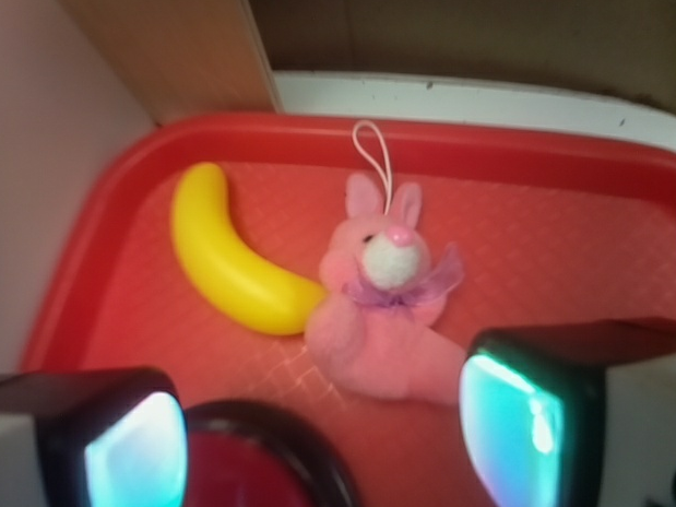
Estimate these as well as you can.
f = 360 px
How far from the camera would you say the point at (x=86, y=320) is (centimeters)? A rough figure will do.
I'd say 14 cm.
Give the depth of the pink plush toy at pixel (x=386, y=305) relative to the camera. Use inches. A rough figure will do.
Estimated at 5 in.
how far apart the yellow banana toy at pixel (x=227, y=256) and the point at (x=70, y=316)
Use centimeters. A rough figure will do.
They're about 7 cm apart.
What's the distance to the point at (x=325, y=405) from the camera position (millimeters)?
127 mm, roughly.
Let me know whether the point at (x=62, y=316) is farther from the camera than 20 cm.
Nope
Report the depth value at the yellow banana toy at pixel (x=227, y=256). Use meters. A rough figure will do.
Roughly 0.13 m from the viewpoint.
